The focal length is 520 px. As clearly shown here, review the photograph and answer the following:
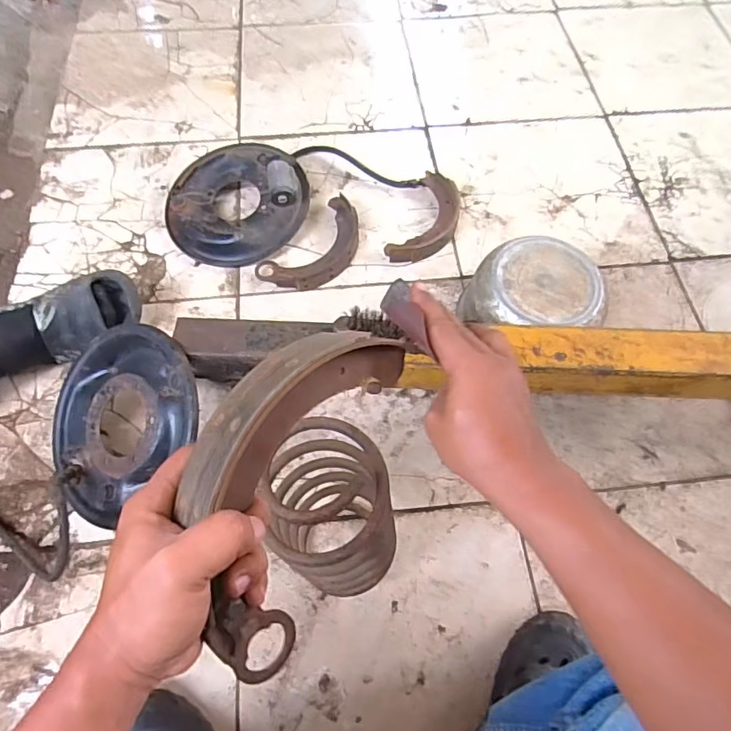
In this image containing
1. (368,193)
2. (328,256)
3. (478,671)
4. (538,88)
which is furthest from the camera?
(538,88)

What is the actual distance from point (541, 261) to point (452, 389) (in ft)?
1.809

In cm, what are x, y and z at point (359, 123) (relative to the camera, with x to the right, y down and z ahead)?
(-1.4, -52.1, 112.4)

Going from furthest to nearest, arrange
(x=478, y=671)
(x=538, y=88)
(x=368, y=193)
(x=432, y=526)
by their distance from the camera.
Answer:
(x=538, y=88) → (x=368, y=193) → (x=432, y=526) → (x=478, y=671)

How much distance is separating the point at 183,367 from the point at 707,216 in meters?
1.014

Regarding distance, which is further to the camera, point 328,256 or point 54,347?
point 328,256

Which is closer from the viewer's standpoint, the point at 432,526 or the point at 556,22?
the point at 432,526

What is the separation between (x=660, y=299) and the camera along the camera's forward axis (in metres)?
0.932

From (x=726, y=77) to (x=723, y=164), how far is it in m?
0.267

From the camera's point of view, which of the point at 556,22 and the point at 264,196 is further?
the point at 556,22

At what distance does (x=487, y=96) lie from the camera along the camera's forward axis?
1181 mm

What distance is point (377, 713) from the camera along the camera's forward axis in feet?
2.121

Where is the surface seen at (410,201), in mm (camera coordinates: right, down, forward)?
(87, -322, 1025)

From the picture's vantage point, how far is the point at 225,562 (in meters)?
0.257

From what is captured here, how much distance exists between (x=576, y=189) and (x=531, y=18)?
1.744 ft

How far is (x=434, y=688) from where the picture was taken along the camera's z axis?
2.163 feet

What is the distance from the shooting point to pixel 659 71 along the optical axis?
3.852ft

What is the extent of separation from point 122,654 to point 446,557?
56.5 cm

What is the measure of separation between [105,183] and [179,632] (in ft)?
3.374

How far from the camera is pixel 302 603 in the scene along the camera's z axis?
702mm

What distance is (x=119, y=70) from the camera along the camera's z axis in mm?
1186

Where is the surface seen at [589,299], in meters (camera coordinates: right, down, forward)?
(0.335, -0.098, 0.784)

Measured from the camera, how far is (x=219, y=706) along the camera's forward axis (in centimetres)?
65.1
